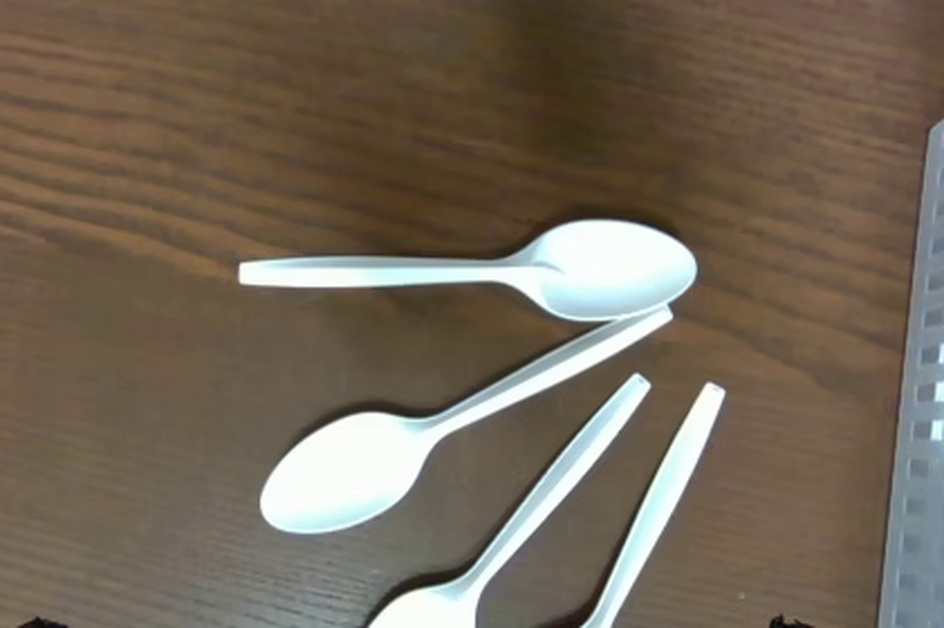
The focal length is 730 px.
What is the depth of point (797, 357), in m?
0.28
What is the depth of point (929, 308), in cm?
26.5
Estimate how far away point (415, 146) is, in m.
0.28
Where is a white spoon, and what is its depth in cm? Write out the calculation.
Pixel: (599, 270)
Opposite edges: (241, 270), (696, 270)
Apparent size = 696 - 241 = 455 px
Actual size ≈ 17.1 cm
Distance from the camera = focal length · actual size / apparent size = 730 · 17.1 / 455 = 27.4 cm
